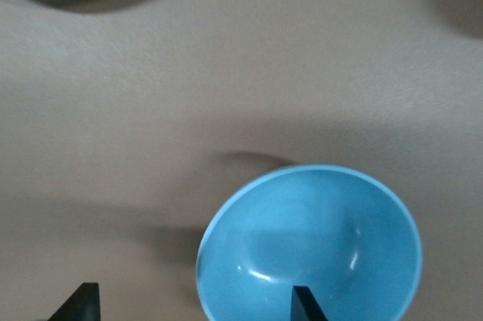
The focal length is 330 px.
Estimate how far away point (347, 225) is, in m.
0.237
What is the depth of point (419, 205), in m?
0.243
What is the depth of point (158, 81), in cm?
22.2
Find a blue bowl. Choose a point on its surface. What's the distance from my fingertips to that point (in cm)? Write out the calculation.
Where the fingertips would meet: at (195, 303), depth ≈ 16.4 cm
Blue bowl: at (321, 227), depth ≈ 24.0 cm
Ahead = object depth - fingertip depth = 24.0 - 16.4 = 7.6 cm
Right of the fingertips ≈ 8.8 cm
Down from the fingertips ≈ -2.7 cm
Distance = √(ahead² + right² + down²) = √(7.6² + 8.8² + (-2.7)²) = 11.9 cm
